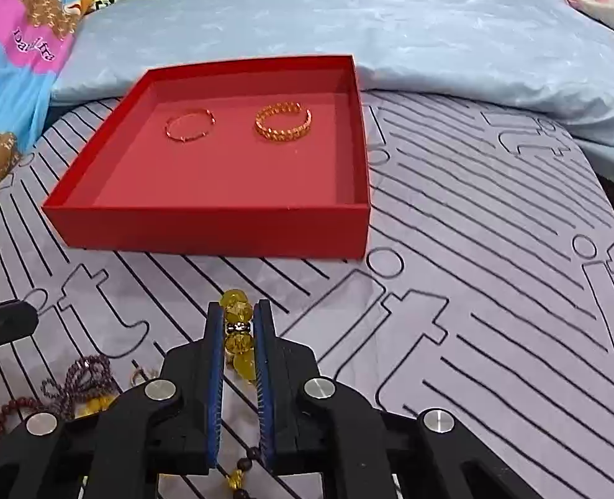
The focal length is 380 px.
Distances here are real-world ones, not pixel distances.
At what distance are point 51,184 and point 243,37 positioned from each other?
318mm

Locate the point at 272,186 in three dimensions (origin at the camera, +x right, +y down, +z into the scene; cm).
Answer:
(-2.8, -5.2, 31.5)

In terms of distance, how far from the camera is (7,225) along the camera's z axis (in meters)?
0.30

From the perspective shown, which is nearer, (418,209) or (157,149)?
(418,209)

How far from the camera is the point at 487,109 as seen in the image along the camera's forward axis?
38.5 cm

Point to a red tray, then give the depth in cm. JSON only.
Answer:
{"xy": [213, 225], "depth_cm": 24.1}

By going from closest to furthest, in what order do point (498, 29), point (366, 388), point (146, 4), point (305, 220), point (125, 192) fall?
point (366, 388) < point (305, 220) < point (125, 192) < point (498, 29) < point (146, 4)

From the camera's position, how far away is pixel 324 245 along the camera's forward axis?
0.25 metres

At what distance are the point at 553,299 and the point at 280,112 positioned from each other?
1.029 ft

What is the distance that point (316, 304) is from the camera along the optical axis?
0.24m

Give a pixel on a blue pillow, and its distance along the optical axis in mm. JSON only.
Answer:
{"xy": [393, 13], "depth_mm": 510}

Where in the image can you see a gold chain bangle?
(283, 121)

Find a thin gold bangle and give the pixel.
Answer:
[190, 125]

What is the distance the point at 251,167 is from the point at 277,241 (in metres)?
0.11

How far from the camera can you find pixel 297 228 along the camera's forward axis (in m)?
0.24

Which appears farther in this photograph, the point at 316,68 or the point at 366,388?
the point at 316,68

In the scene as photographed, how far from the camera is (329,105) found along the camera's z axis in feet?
1.29

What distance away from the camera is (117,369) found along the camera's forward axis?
0.21 m

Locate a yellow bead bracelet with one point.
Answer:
(236, 342)

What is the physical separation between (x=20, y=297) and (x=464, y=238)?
1.148ft

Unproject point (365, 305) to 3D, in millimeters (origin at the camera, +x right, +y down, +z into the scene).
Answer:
(38, 35, 240)

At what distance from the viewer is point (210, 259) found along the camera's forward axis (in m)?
0.27
